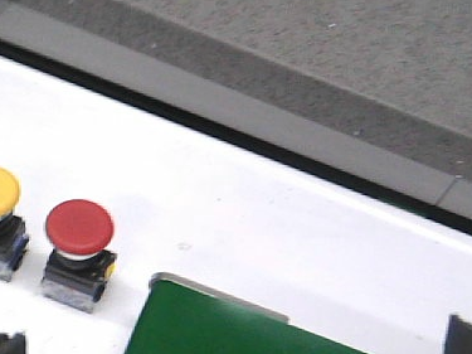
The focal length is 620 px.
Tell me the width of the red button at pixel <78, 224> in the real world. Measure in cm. Approximately 3.6 cm.
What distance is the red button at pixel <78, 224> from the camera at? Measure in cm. 34.7 cm or so.
